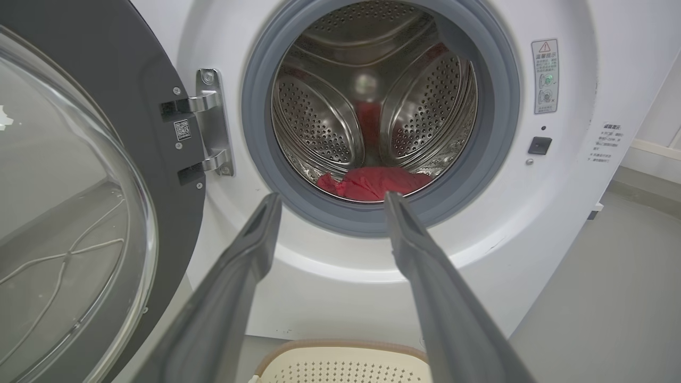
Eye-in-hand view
Question: Which is nearer to us in this shot, the point at (464, 165) or the point at (54, 358)?
Answer: The point at (54, 358), I think.

Question: How far does the camera sit from the point at (489, 99) in cm? Round it.
Answer: That's 32 centimeters.

Question: From where this photo was taken, how far away is the point at (594, 271) in cm? Round it.
Answer: About 78 centimeters.

